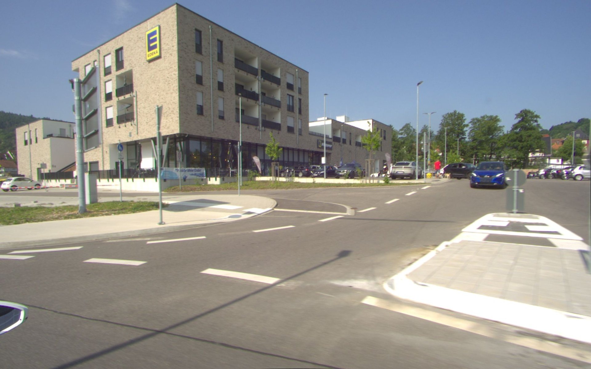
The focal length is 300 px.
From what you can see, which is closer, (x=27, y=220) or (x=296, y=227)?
(x=296, y=227)

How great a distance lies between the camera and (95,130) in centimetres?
1171

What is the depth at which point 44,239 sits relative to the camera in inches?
314

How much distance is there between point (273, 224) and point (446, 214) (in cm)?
679

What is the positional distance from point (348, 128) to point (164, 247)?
57.7 m

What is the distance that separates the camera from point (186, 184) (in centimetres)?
2816

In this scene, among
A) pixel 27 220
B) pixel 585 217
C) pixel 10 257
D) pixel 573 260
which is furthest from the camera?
pixel 27 220

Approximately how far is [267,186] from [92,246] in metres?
20.2

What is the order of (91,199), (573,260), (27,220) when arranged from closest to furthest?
(573,260)
(27,220)
(91,199)

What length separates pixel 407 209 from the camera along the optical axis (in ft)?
43.9

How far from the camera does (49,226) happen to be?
9.49 metres

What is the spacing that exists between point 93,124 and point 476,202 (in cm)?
1757

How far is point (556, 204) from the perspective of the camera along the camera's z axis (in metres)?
13.1

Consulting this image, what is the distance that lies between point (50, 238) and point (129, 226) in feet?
6.59

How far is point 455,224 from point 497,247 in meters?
3.99

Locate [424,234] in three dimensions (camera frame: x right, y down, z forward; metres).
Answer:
(3.53, 1.18, 8.31)

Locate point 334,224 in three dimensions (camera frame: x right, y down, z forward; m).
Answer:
(1.32, 1.12, 10.33)

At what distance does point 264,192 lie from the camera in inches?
884

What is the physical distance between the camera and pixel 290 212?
43.8 feet

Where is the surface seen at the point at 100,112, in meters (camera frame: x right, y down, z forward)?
(-7.28, -2.78, 11.26)

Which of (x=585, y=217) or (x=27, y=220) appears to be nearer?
(x=585, y=217)

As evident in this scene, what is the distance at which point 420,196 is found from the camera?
17325 millimetres

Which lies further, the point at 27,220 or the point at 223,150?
the point at 223,150
